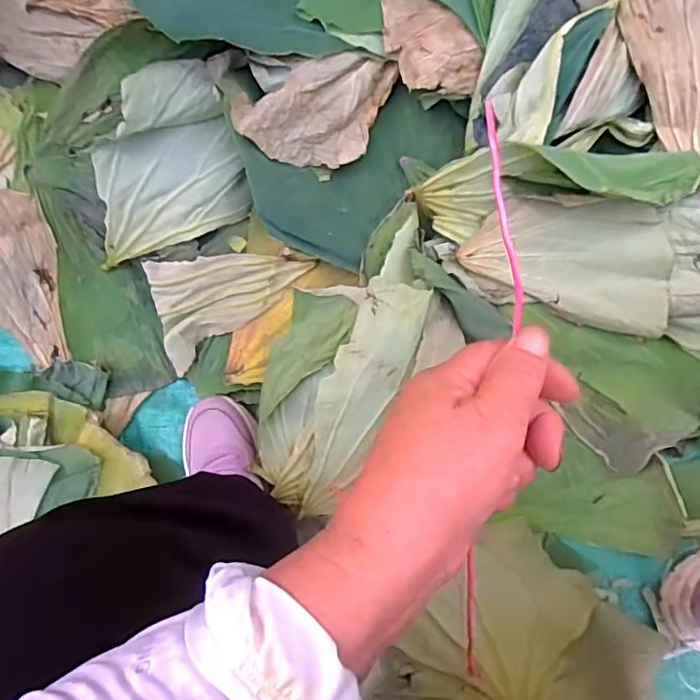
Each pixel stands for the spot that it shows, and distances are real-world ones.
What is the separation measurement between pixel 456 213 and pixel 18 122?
19.59 inches

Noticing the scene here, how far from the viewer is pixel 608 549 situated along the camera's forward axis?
24.64 inches

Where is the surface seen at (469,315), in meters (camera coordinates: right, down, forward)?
(0.128, -0.037, 0.602)

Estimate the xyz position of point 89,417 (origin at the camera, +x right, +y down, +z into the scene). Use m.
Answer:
(-0.307, 0.080, 0.661)

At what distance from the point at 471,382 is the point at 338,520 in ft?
0.245

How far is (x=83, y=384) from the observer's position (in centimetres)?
69.8

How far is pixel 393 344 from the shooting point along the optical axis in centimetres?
56.0

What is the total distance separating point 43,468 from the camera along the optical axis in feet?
2.121

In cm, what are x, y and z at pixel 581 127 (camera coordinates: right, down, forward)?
(24.2, -23.2, 58.6)

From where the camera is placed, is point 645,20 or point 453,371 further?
point 645,20

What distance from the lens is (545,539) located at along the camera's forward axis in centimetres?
62.9

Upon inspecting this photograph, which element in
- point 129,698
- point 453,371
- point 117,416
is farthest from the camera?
point 117,416

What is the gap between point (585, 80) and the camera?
1.870ft

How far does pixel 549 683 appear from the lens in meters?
0.302

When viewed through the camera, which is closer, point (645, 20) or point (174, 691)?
point (174, 691)

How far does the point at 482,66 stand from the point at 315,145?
0.190 m

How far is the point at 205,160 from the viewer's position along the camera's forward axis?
618 mm

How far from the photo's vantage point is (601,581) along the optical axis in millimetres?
619

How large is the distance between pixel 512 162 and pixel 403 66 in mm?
147

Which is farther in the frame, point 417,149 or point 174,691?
point 417,149

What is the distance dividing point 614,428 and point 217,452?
17.38 inches

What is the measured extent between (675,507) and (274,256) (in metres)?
0.514

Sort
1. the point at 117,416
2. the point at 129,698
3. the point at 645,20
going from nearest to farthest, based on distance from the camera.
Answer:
the point at 129,698
the point at 645,20
the point at 117,416
